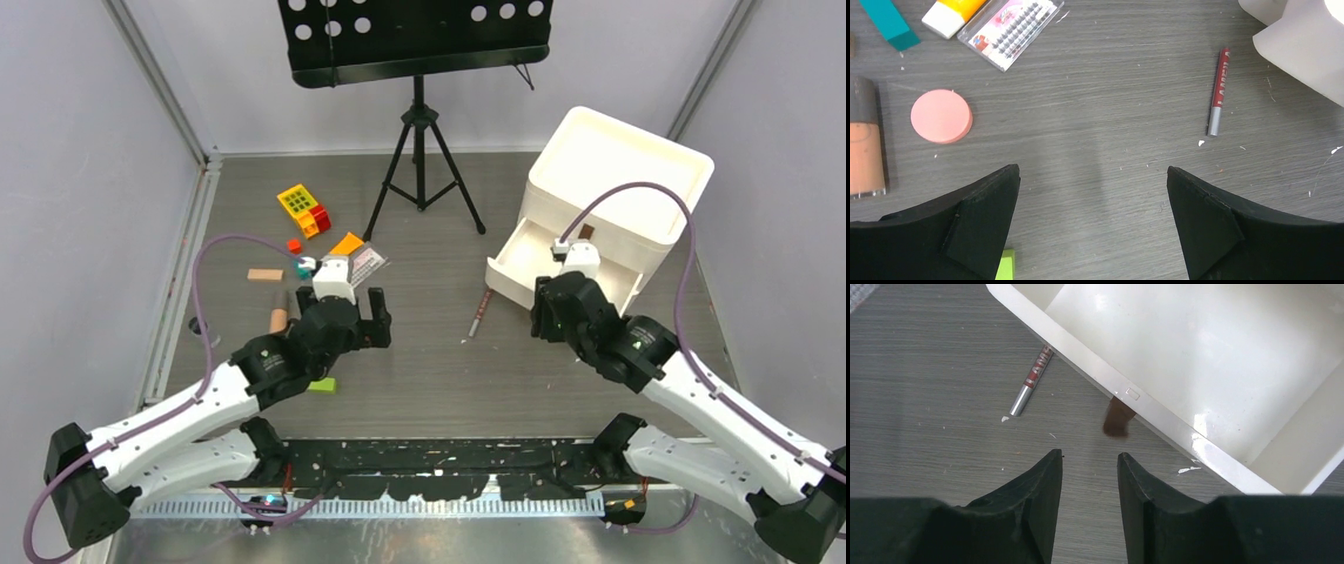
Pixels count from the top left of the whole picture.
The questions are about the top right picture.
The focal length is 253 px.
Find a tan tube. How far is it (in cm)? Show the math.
Location: (864, 152)
Opposite edges: (868, 78), (868, 192)
Apparent size = 192 - 78 = 114 px
True size ≈ 10.9 cm
Depth = focal length × true size / apparent size = 253 × 10.9 / 114 = 24.2 cm
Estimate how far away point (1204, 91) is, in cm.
34.4
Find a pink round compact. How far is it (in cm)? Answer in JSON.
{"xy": [941, 115], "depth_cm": 25.5}
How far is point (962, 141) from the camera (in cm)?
27.1
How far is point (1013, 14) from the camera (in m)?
0.300
